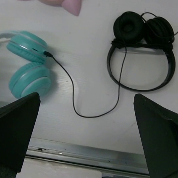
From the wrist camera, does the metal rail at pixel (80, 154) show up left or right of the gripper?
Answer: Left
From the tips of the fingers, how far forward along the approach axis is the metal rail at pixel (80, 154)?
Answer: 1.9 centimeters
